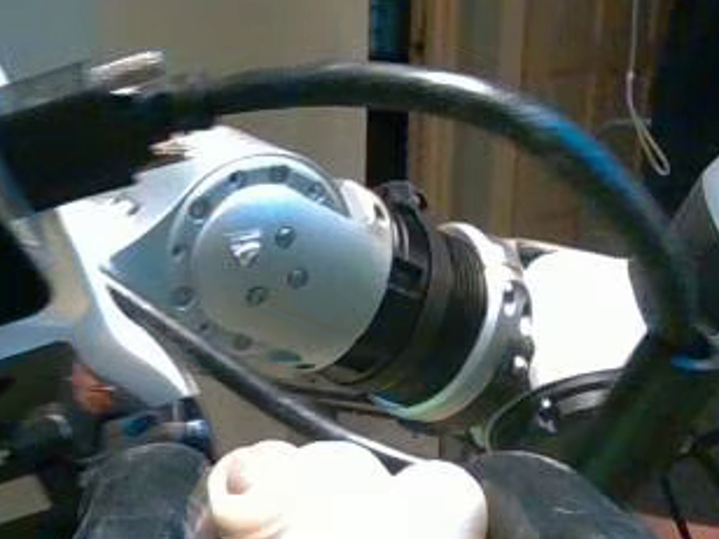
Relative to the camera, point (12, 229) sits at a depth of 0.138 meters.
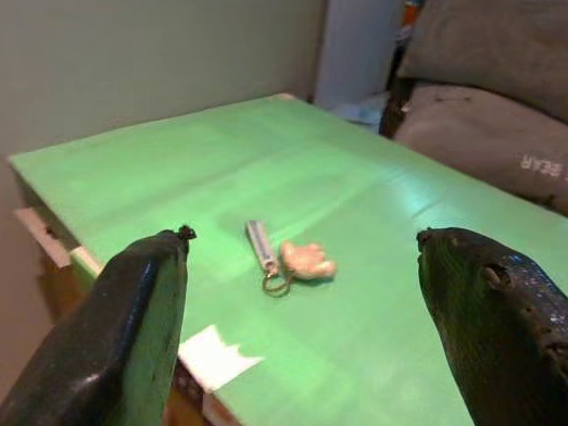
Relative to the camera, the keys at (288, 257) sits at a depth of 0.372 meters.
